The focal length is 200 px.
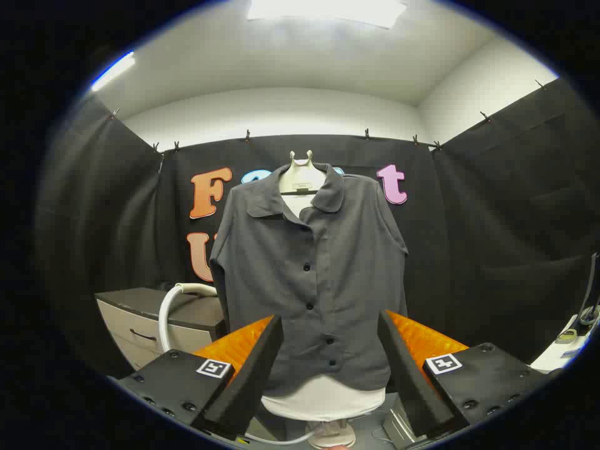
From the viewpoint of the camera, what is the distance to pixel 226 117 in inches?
59.57

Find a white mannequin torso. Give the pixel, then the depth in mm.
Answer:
(301,179), 556 mm

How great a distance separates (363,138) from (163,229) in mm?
1592

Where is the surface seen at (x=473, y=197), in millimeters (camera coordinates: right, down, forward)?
(1086, -219, 944)

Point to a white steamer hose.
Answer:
(164, 320)

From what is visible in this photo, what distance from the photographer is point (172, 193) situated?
126.4 centimetres

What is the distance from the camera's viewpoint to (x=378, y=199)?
0.507 metres

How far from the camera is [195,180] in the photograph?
1272 millimetres

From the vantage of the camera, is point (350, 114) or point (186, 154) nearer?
point (186, 154)

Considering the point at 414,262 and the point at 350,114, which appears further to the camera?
the point at 350,114

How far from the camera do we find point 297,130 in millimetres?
1501

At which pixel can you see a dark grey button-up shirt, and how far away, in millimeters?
[315,275], 447 millimeters

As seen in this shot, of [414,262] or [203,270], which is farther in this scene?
[203,270]

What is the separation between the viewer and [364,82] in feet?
5.356

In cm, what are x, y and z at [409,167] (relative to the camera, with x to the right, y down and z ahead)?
(74.7, -47.7, 122.6)

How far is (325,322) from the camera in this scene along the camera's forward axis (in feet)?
1.350

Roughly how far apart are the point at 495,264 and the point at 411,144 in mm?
1153

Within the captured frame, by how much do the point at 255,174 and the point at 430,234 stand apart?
119.4 cm

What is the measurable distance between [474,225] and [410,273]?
54.7cm

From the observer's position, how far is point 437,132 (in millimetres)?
1515
